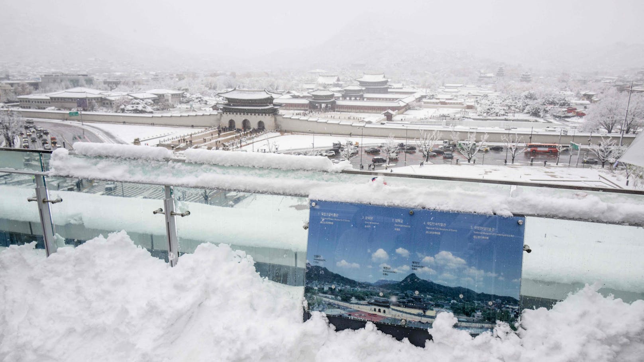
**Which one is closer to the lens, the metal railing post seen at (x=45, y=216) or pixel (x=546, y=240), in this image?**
It looks like pixel (x=546, y=240) is nearer.

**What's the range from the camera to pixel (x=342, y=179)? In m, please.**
About 2.502 meters from the camera.

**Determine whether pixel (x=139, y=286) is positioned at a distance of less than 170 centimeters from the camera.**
Nope.

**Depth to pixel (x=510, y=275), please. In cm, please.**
Maybe 227.5 centimeters.

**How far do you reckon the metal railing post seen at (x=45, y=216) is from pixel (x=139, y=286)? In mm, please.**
Best guess: 931 millimeters.

